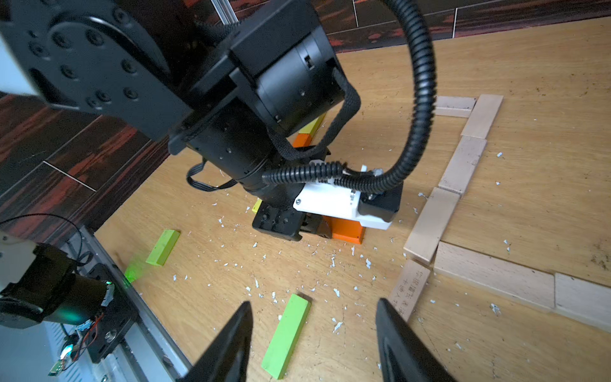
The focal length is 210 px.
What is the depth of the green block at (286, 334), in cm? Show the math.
Actual size ~ 2.7 cm
Edge pixels: (276, 330), (297, 340)
Apparent size = sqrt((297 - 276)**2 + (340 - 330)**2) = 23 px
Distance from the camera = focal length * actual size / apparent size = 210 * 2.7 / 23 = 24.7 cm
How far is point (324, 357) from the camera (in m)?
0.226
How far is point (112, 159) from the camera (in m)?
0.591
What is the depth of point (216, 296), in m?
0.312
